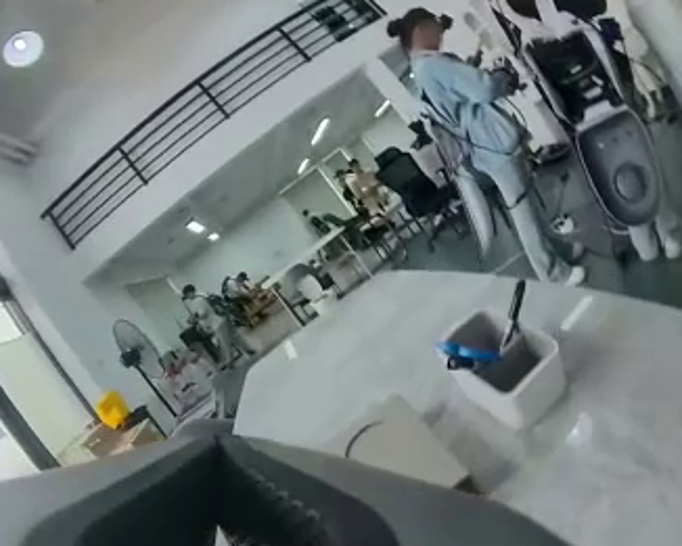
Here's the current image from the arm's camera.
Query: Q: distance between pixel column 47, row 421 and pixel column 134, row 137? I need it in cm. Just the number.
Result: 390
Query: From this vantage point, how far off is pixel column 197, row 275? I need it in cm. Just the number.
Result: 685
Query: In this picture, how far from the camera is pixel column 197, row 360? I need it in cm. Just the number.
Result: 378
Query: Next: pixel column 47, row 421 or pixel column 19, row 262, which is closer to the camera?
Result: pixel column 47, row 421
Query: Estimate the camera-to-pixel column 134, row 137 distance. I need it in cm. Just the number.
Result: 360
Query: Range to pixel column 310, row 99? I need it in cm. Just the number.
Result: 408
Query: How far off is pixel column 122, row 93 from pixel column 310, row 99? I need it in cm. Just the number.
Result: 279
